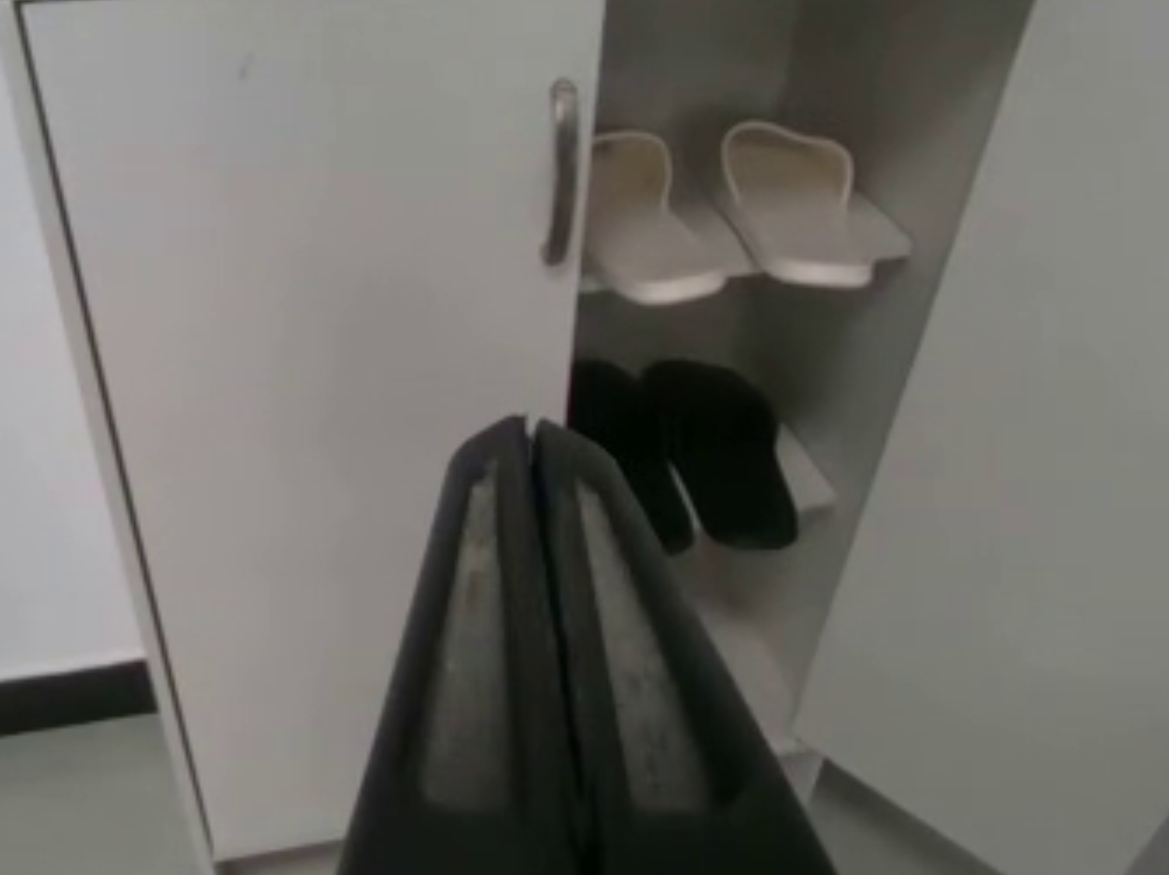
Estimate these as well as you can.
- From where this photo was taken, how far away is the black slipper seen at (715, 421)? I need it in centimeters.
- about 98.7 centimeters
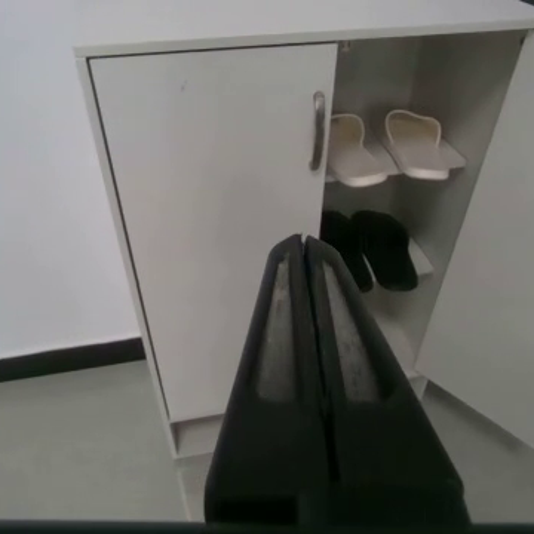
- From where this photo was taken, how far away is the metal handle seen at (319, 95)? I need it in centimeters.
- about 57.9 centimeters
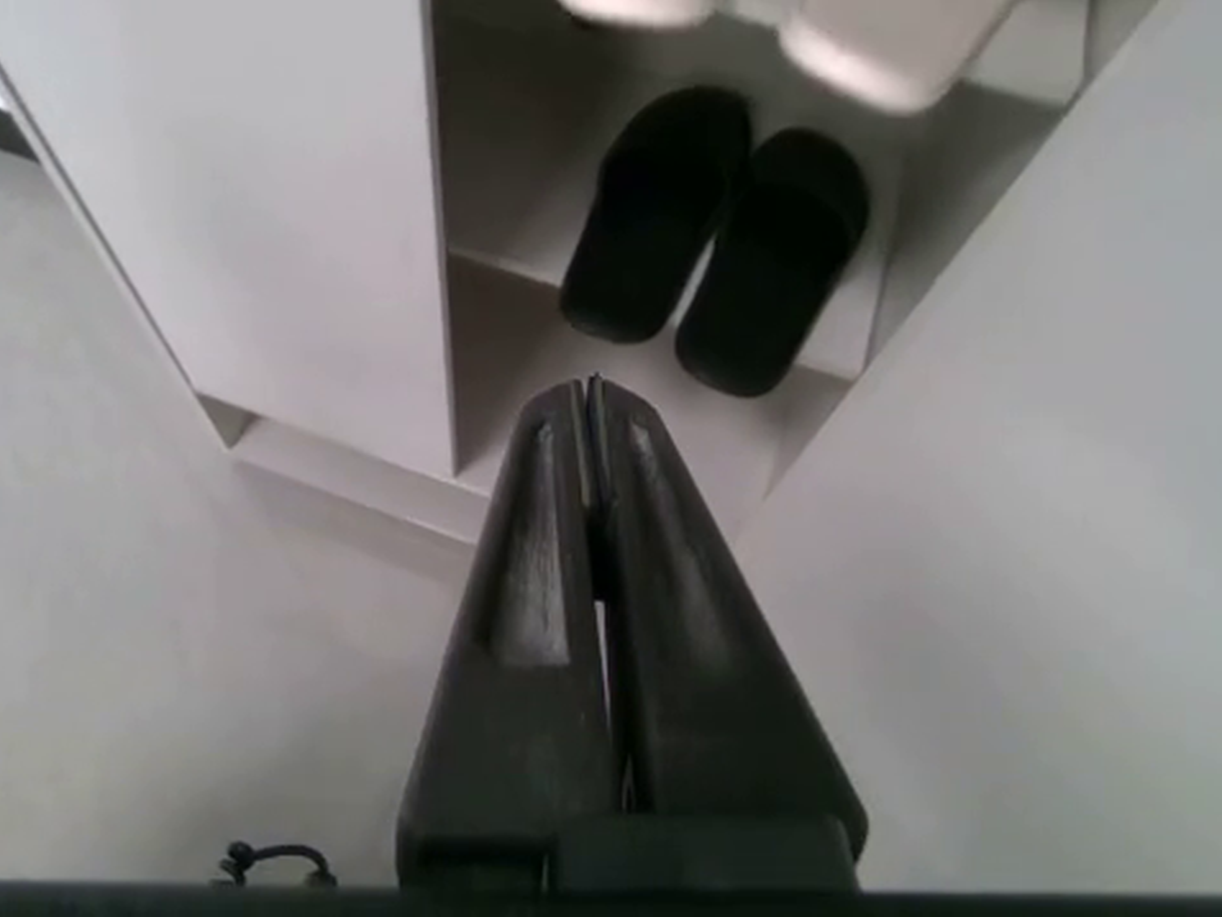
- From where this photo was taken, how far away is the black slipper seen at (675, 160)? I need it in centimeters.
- about 62.0 centimeters
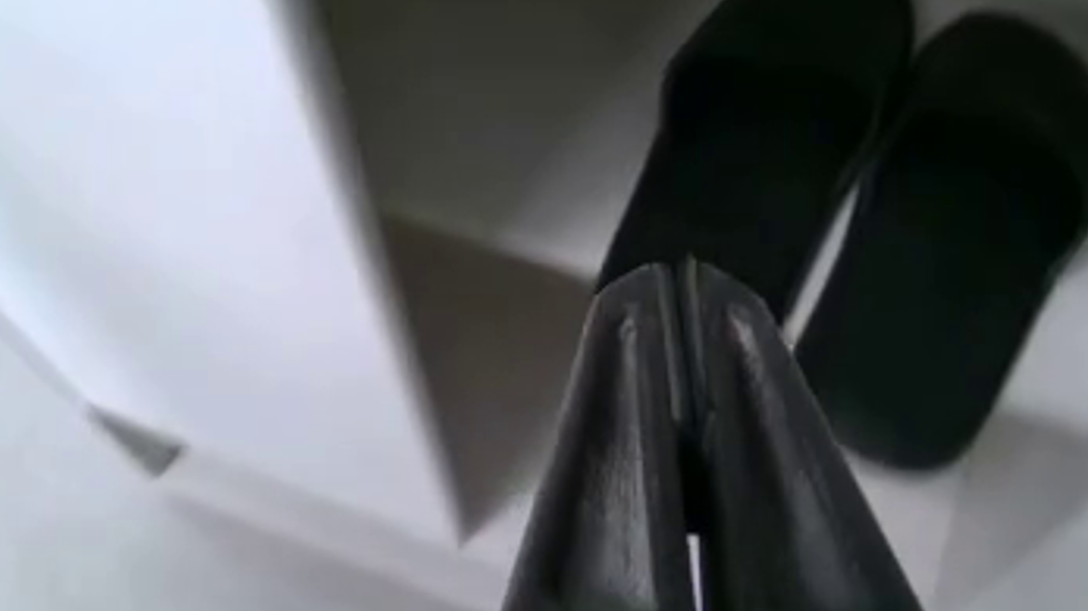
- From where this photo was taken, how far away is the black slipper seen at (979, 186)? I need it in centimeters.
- about 44.5 centimeters
